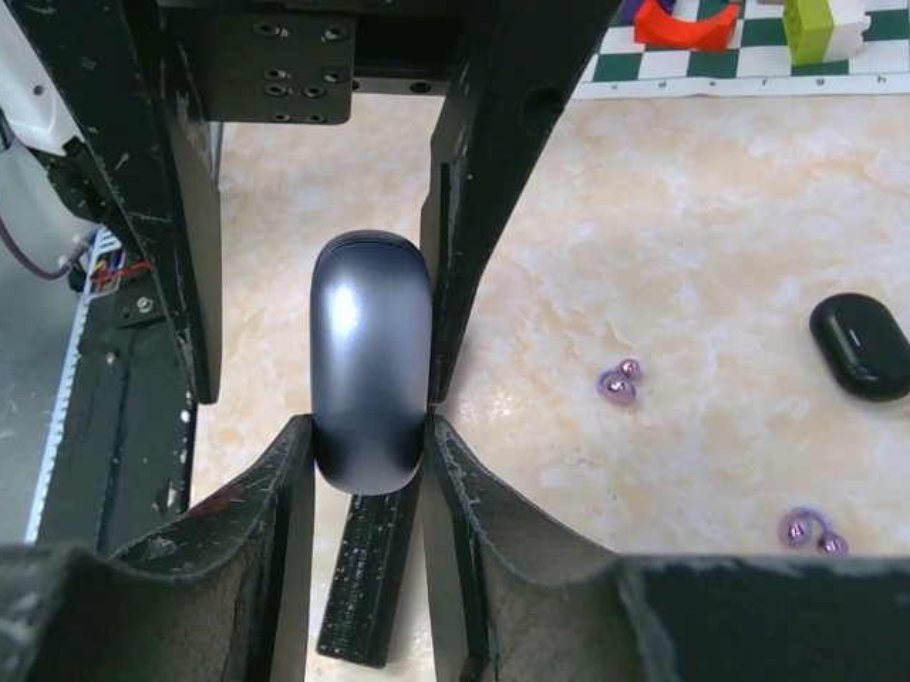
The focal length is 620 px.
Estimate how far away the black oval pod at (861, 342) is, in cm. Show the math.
Real size ≈ 6.4 cm
Edge pixels: (833, 296), (895, 398)
Size in the image = √((895 - 833)² + (398 - 296)²) = 119 px
Distance = focal length · real size / size in the image = 620 · 6.4 / 119 = 33.3 cm
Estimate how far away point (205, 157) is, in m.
0.15
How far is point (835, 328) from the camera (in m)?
0.34
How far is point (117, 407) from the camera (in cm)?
48.6
